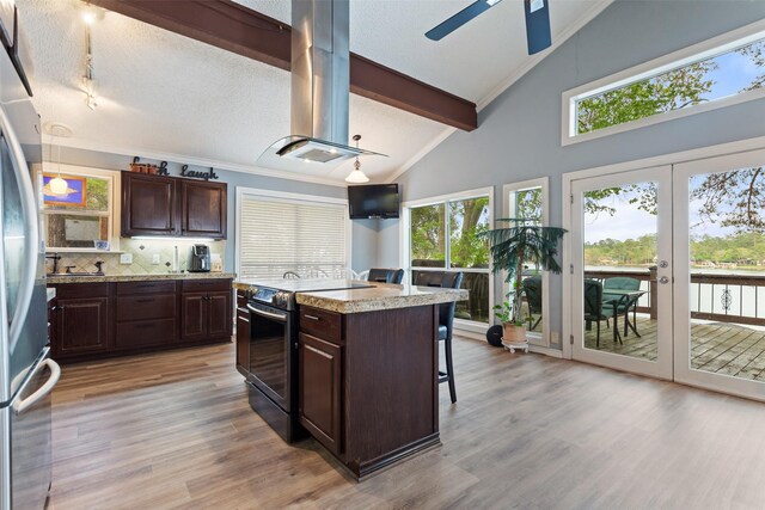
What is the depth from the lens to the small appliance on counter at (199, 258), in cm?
471.5
